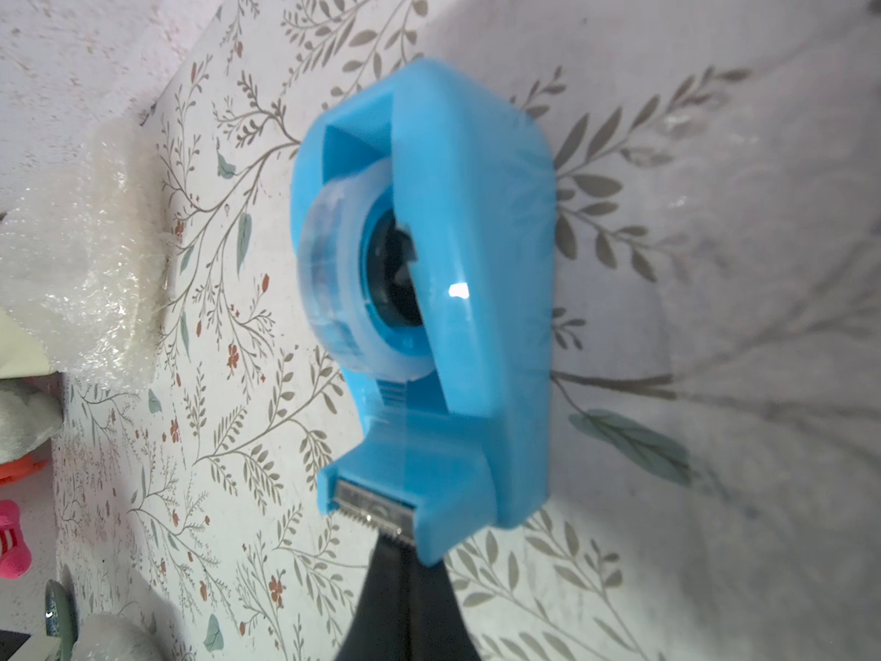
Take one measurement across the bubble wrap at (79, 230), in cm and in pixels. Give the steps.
True size ≈ 15.2 cm
Opposite edges: (64, 371), (89, 139)
Apparent size = √((89 − 64)² + (371 − 139)²) = 233 px
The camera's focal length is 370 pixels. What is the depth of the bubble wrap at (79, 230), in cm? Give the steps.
Distance from the camera = focal length × true size / apparent size = 370 × 15.2 / 233 = 24.1 cm
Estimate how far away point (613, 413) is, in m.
0.09
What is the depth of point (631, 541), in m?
0.09
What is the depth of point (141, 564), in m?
0.33
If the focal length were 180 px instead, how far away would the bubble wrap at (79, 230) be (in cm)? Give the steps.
Distance from the camera = focal length × true size / apparent size = 180 × 15.2 / 233 = 11.7 cm
